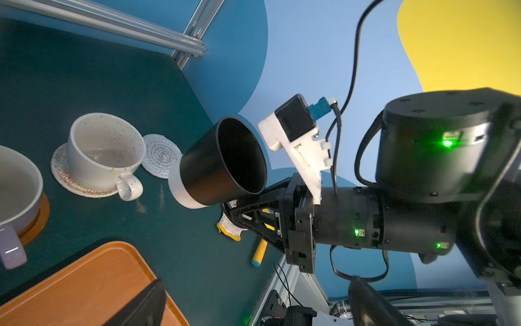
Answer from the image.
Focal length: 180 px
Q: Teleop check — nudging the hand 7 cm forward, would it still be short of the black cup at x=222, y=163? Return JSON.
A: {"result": true}
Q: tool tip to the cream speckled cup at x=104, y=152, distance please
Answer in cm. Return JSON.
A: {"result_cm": 37.8}
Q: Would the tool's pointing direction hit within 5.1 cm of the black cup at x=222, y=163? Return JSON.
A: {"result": true}
